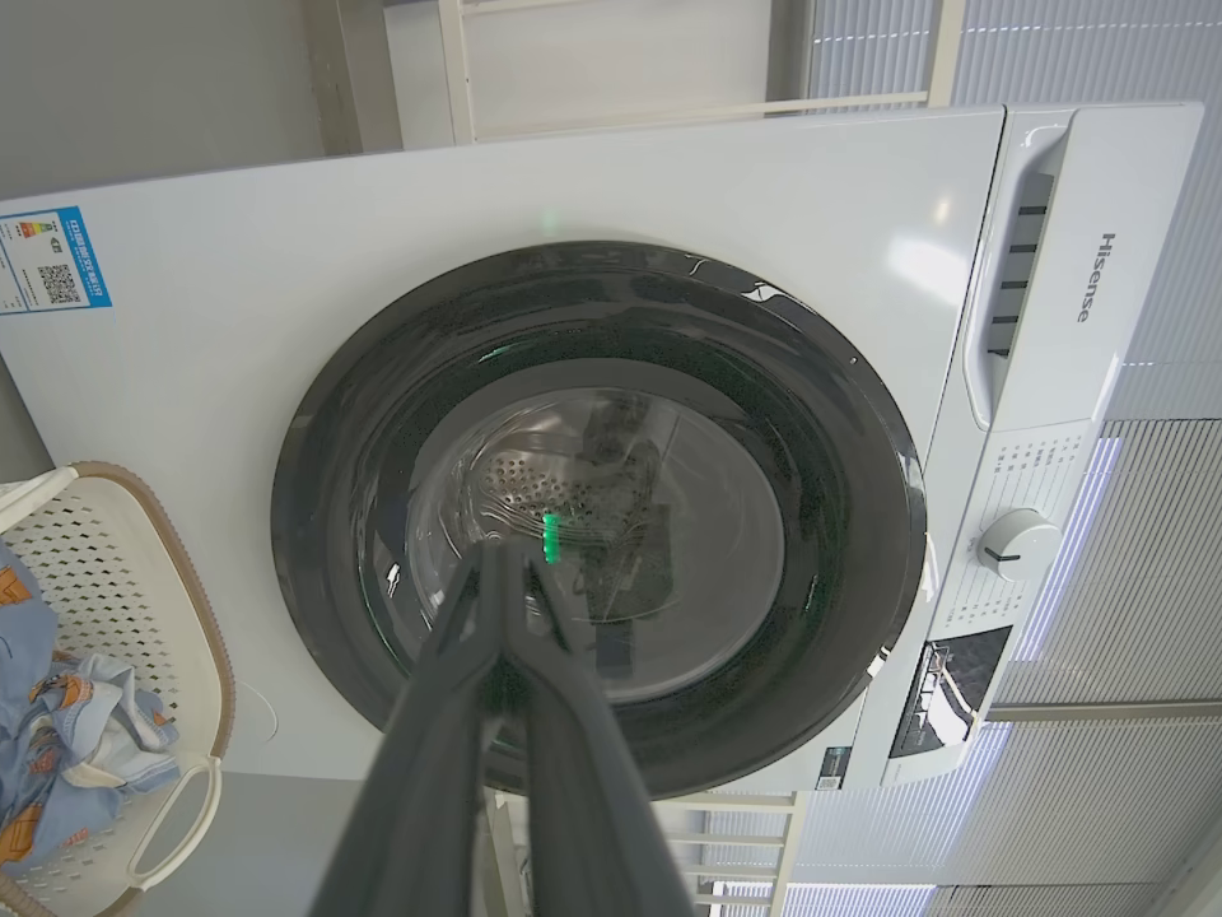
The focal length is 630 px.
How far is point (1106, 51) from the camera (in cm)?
88.4
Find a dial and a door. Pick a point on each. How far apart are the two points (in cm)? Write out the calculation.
Dial: at (1018, 544), depth ≈ 44.0 cm
Door: at (343, 534), depth ≈ 46.0 cm
Offset in the image plane ≈ 48.6 cm
Depth offset = 46.0 − 44.0 = 2.0 cm
Straight-line distance = √(offset in the image plane² + depth offset²) = √(48.6² + 2.0²) = 48.6 cm
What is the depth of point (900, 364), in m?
0.390
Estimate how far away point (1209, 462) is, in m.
1.155
